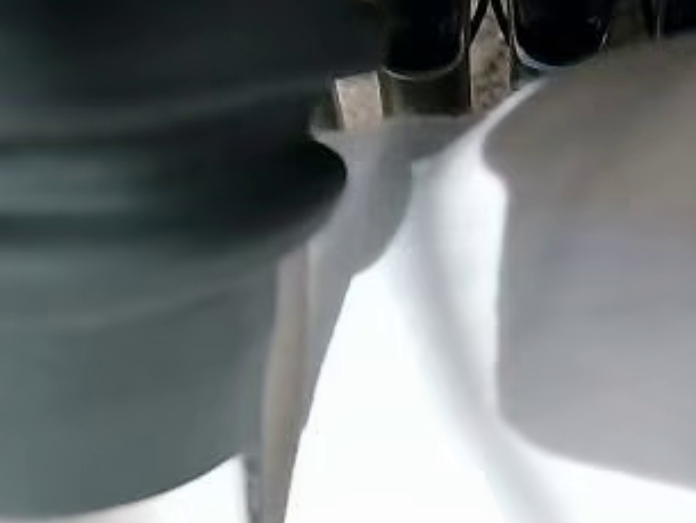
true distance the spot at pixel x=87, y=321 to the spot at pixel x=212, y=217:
1.4 centimetres
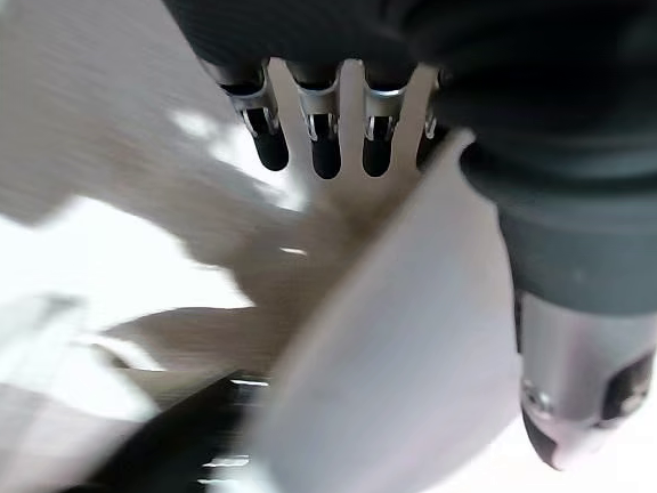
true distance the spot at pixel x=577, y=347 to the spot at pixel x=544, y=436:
4.1 centimetres
